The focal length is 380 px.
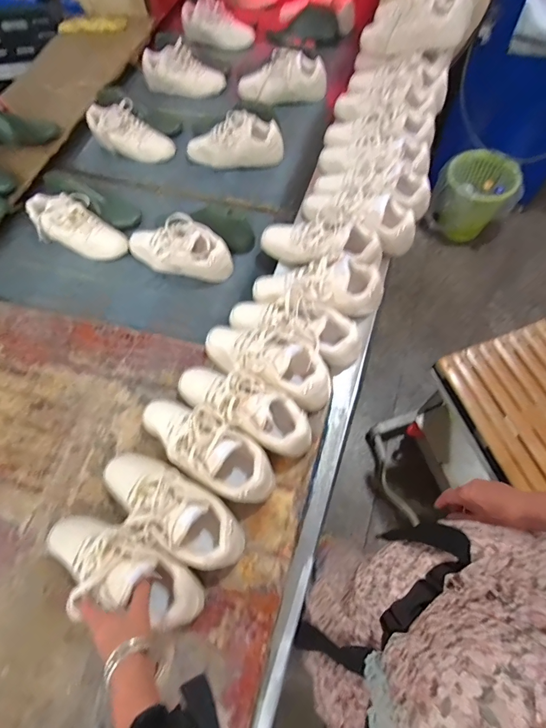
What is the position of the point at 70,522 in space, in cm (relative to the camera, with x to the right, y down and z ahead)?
(-32.7, 25.6, 61.6)

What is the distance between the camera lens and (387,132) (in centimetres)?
94.2

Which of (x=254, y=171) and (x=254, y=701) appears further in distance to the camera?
(x=254, y=171)

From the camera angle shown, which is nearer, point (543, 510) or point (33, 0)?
point (543, 510)

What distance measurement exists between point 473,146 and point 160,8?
5.081 feet

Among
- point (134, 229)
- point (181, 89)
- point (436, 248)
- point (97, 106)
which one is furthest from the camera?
point (436, 248)

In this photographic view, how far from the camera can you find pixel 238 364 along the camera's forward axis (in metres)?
0.687

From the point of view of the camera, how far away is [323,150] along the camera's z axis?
3.436ft

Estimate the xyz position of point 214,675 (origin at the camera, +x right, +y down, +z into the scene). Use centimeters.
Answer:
(-8.5, 45.5, 55.6)

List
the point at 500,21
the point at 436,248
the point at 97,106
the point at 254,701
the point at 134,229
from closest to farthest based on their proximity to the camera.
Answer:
the point at 254,701
the point at 134,229
the point at 97,106
the point at 500,21
the point at 436,248

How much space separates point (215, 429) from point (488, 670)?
0.479 metres

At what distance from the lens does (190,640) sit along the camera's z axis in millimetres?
568

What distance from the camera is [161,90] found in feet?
4.413

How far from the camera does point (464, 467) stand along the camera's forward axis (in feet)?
4.089

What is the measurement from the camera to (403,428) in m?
1.419

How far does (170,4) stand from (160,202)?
117.5cm

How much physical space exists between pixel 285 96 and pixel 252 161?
34.1 cm

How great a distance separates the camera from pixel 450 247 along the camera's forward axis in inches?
80.46

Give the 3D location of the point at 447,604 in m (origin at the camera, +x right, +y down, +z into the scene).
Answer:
(0.128, 0.177, 0.280)

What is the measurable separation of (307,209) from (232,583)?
81.1 cm

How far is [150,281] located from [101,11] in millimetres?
1459

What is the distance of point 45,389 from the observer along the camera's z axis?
774 mm

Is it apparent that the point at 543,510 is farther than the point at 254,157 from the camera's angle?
No
